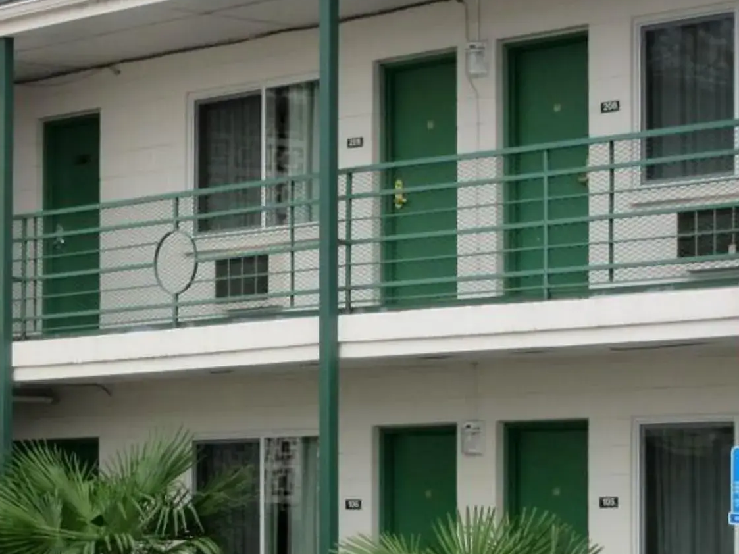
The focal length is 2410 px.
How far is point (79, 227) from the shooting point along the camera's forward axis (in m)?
23.0

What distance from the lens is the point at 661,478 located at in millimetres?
18744

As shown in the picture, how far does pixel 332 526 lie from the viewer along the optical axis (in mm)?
17869

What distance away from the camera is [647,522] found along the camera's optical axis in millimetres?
18717

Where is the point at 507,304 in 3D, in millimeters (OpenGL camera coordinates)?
(981, -202, -17300)

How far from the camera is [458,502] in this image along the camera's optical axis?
1980cm

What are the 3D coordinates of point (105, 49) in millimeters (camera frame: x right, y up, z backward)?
(-2391, 2058, -21865)

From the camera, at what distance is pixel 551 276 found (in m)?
19.2

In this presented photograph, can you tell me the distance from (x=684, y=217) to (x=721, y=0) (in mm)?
1648

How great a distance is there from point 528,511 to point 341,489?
2.22 m

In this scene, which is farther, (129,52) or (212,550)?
(129,52)

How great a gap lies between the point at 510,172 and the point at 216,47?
3.52 meters

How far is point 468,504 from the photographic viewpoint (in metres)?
19.7

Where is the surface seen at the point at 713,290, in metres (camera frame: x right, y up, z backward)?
(2.29, -0.09, -16.22)

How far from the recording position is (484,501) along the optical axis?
64.2ft

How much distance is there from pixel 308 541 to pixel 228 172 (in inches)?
135

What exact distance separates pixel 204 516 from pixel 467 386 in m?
2.45

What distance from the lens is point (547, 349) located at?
1730cm

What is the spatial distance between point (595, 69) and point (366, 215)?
7.79 ft
